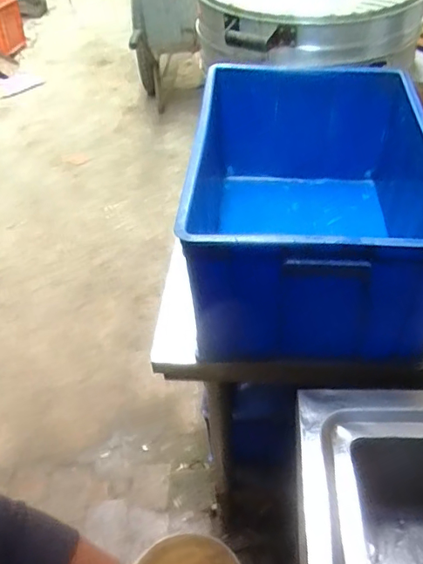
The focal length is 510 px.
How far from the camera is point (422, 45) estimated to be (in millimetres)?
1458

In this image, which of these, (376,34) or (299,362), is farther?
(376,34)

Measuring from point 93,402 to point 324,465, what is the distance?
3.941ft

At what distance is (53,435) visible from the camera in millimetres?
1666

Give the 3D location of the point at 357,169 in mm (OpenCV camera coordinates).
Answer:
(305, -235, 1072)

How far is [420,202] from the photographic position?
77.9 centimetres

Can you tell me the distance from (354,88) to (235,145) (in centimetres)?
25.2

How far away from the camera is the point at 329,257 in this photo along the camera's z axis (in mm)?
586

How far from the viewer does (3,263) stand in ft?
7.327

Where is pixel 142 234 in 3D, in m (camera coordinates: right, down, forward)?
(-0.305, -0.212, 2.357)

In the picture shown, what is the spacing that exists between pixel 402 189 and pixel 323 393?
0.404m

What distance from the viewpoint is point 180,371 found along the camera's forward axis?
76.3 centimetres

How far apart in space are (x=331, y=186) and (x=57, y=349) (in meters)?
1.223

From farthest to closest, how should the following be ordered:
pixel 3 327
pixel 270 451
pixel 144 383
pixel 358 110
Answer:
pixel 3 327 > pixel 144 383 > pixel 270 451 > pixel 358 110

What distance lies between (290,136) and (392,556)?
79.4cm

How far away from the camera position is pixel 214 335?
71.1cm

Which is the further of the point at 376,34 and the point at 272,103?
the point at 376,34

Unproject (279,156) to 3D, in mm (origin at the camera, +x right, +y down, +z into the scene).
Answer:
(145, -263, 1095)

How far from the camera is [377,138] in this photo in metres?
1.006

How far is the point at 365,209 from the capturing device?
39.34 inches

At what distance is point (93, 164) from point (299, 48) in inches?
65.45

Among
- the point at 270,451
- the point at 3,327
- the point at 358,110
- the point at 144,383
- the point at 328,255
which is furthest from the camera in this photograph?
the point at 3,327

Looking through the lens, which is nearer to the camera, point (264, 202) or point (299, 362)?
point (299, 362)
